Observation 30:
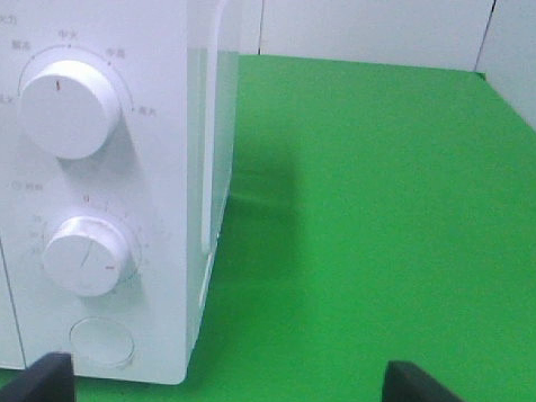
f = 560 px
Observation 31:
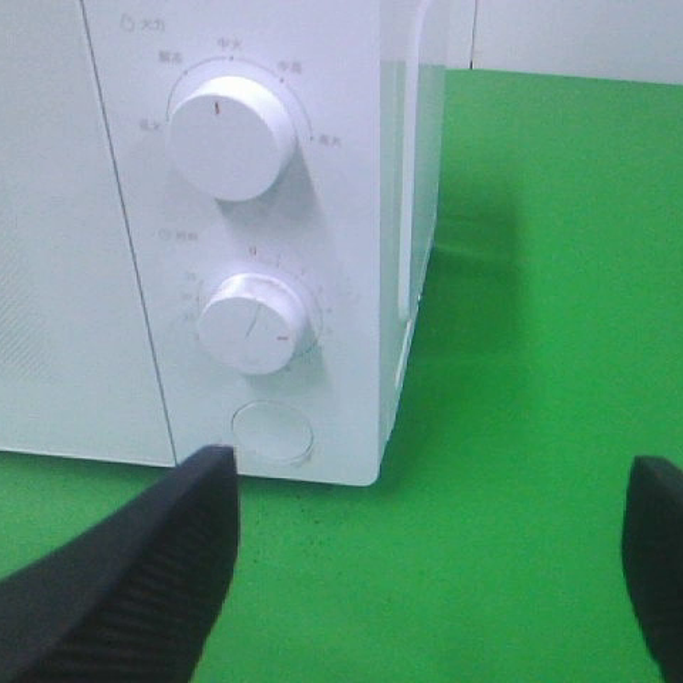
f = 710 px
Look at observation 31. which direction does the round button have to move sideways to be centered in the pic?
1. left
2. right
2
